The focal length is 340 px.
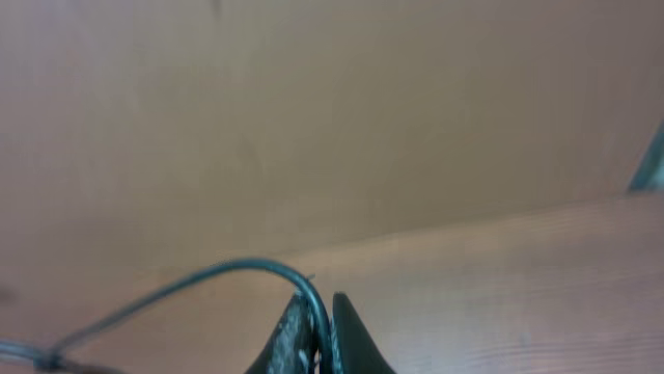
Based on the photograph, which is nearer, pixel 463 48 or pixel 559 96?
pixel 463 48

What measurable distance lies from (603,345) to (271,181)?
0.581 meters

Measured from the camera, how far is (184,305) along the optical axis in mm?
752

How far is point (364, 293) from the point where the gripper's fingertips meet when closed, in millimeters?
588

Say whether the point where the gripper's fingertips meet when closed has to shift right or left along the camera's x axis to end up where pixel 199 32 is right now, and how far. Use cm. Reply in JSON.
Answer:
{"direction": "left", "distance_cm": 17.4}

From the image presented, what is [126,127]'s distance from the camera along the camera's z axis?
55.1 cm

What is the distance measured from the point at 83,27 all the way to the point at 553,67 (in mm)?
651

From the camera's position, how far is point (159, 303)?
77.8 cm

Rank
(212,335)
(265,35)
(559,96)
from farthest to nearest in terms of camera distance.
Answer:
(212,335), (559,96), (265,35)

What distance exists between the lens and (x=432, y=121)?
0.545m

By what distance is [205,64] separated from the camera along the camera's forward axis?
1.576ft

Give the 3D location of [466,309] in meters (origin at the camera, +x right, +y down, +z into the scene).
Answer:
(0.236, 0.213, 0.576)

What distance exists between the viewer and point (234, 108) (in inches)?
20.85

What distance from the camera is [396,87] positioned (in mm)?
507

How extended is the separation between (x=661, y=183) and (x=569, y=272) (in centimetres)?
27.7

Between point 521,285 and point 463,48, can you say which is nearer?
point 463,48

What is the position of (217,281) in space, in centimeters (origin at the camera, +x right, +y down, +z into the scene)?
(-25.9, 22.1, 77.8)

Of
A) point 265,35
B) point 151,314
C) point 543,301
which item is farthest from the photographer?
point 151,314

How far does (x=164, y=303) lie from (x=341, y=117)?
1.970 ft

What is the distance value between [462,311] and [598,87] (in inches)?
16.22

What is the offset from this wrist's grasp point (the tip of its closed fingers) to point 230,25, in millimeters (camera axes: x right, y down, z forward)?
(-130, -247, 350)

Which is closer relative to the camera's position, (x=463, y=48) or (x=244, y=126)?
(x=463, y=48)

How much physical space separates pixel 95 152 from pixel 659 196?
1.029 meters

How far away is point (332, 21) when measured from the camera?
44.1 cm

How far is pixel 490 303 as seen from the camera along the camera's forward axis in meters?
0.573

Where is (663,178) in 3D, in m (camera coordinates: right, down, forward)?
(0.629, -0.013, 0.629)

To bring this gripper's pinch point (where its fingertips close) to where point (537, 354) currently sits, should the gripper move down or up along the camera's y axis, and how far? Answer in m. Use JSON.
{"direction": "down", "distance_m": 0.219}
